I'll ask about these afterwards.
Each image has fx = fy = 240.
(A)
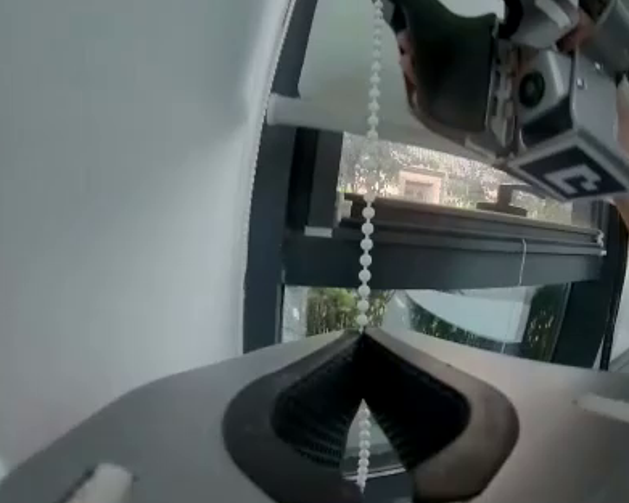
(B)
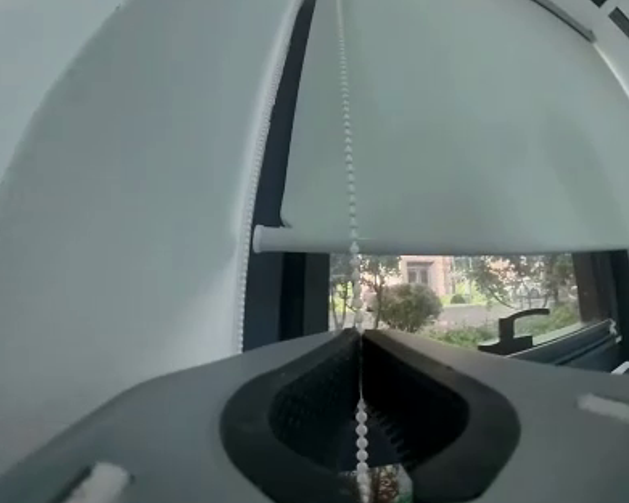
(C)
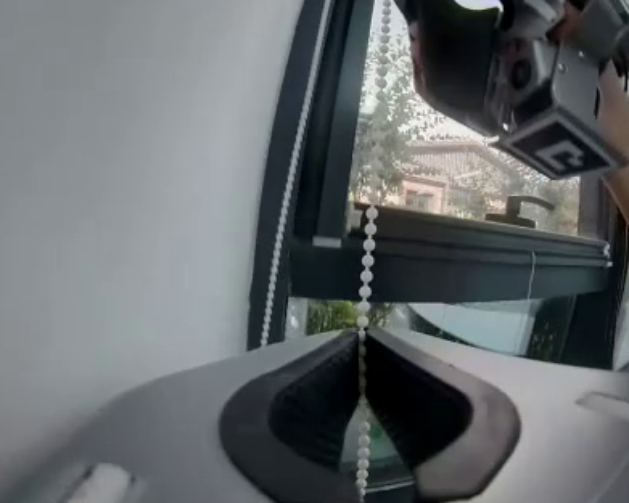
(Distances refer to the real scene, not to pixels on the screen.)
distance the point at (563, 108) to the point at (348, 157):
20.8 cm.
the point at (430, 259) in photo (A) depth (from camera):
29.9 cm.
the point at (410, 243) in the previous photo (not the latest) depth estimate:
20.0 cm.
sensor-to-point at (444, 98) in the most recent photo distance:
13.5 cm.
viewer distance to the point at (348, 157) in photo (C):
25.1 cm.
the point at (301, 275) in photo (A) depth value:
29.6 cm.
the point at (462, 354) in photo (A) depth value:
7.6 cm.
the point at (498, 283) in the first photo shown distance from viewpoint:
32.0 cm.
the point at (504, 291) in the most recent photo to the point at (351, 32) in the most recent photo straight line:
42.7 cm.
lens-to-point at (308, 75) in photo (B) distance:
24.3 cm.
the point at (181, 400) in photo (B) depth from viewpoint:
6.1 cm.
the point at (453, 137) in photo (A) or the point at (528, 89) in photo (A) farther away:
The point at (453, 137) in photo (A).
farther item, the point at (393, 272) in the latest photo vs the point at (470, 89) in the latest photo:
The point at (393, 272) in the latest photo.
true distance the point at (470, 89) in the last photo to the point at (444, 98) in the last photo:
2.0 cm.
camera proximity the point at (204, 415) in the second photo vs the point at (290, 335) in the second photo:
The point at (204, 415) in the second photo.
